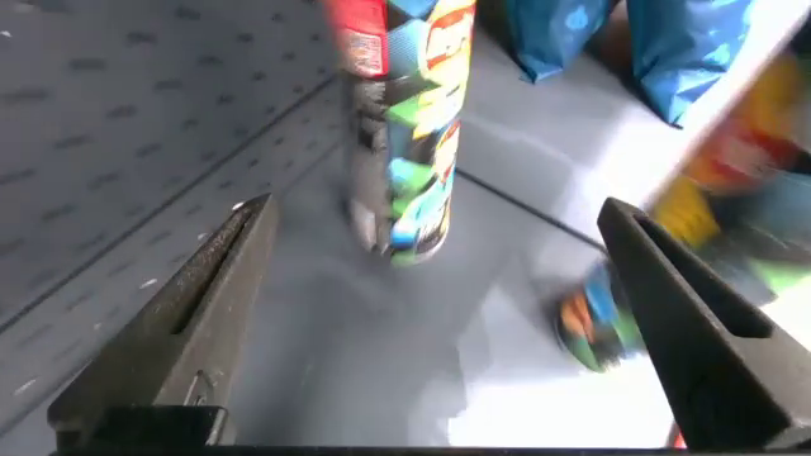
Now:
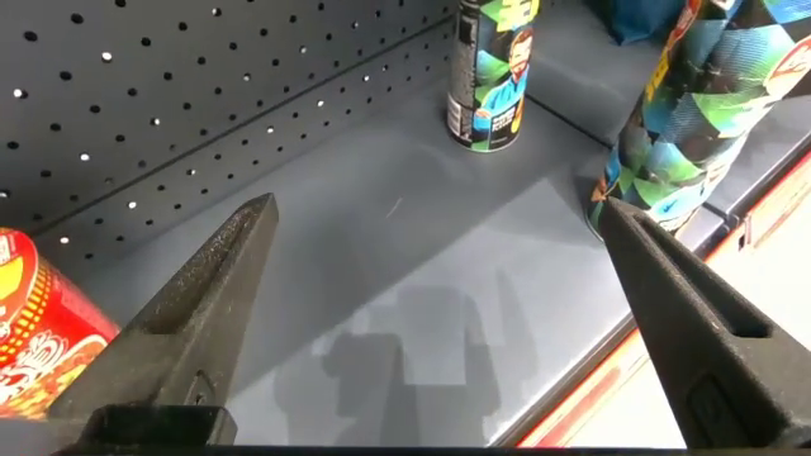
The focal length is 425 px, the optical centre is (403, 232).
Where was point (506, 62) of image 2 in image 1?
[430, 166]
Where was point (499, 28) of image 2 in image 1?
[419, 132]
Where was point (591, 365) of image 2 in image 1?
out of view
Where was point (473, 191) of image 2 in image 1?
[408, 327]
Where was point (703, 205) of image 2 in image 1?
hidden
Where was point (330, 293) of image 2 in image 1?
out of view
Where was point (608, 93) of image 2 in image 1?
[536, 146]
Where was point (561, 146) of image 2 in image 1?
[502, 232]
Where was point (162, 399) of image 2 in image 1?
on the gripper
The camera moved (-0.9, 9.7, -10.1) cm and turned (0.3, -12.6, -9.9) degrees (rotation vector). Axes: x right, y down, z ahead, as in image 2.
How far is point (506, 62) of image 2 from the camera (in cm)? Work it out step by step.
Same point in image 1: (430, 166)
Lens distortion: small
With the camera's turn undone = (430, 166) rotated by (-0.3, 12.6, 9.9) degrees = (538, 180)
Disparity in y = 180 - 62 = 118 px
Pixels from centre = 180 - 232 = -52 px
Depth = (focal length × move down - pixels from centre × move ahead) / disparity = (425 × 9.7 - (-52) × (-10.1)) / 118 = (4122.5 - 525.2) / 118 = 3597.3 / 118 = 30.5 cm
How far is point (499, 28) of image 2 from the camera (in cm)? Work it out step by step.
Same point in image 1: (419, 132)
Lens distortion: small
With the camera's turn undone = (419, 132) rotated by (-0.3, 12.6, 9.9) degrees = (532, 143)
Disparity in y = 143 - 28 = 115 px
Pixels from centre = 143 - 232 = -89 px
Depth = (focal length × move down - pixels from centre × move ahead) / disparity = (425 × 9.7 - (-89) × (-10.1)) / 115 = (4122.5 - 898.9) / 115 = 3223.6 / 115 = 28.0 cm
